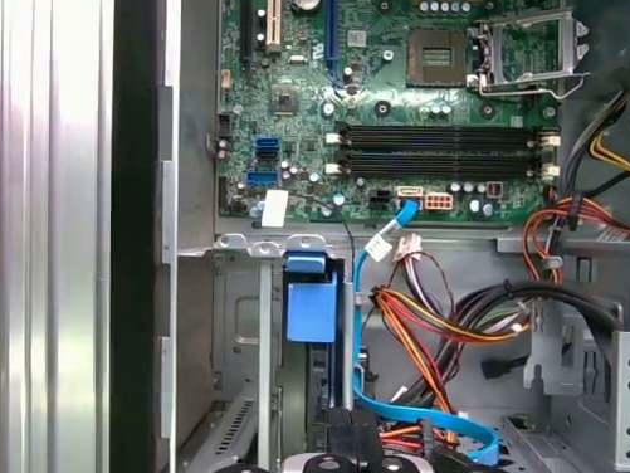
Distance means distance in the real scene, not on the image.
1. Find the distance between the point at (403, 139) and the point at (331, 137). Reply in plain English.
Roughly 0.052 meters in a straight line.
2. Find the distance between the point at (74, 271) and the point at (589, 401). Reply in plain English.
Roughly 0.378 meters in a straight line.
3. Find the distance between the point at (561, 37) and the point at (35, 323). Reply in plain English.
Roughly 0.443 meters in a straight line.
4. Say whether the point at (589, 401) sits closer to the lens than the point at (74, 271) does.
Yes
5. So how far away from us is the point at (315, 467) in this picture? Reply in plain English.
I'd say 0.111 meters.
